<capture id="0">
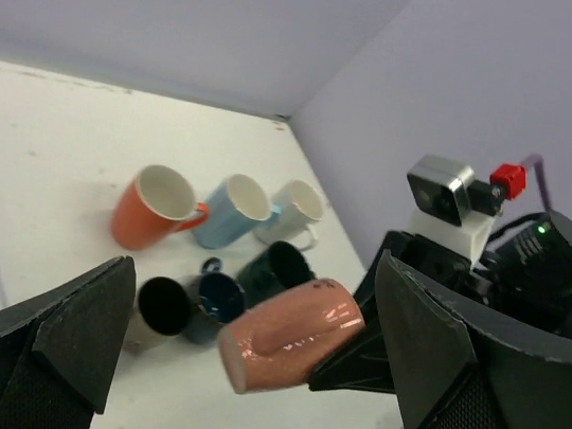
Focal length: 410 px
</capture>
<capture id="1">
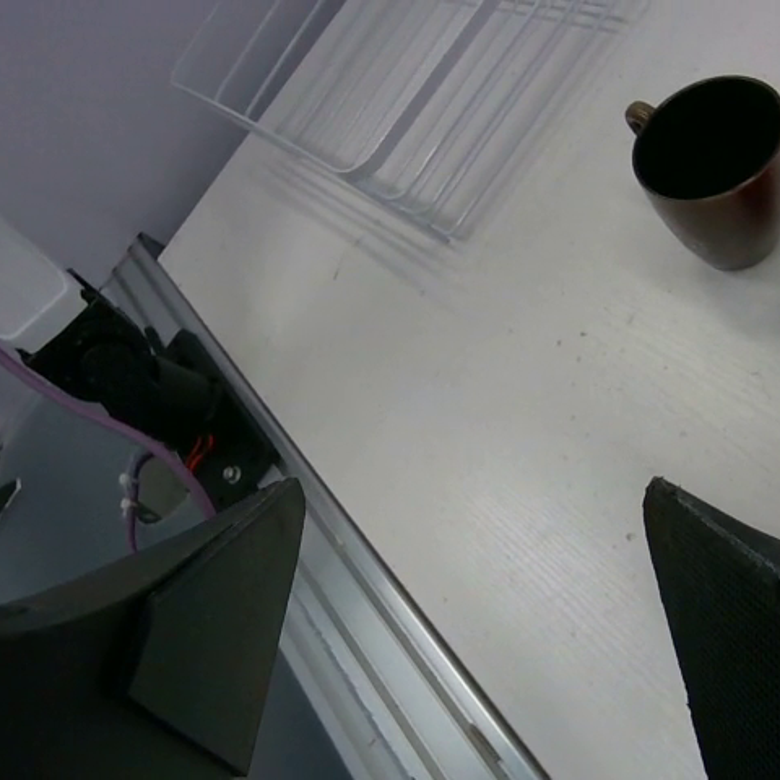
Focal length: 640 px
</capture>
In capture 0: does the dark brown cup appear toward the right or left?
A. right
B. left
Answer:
B
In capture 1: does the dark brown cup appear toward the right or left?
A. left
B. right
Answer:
B
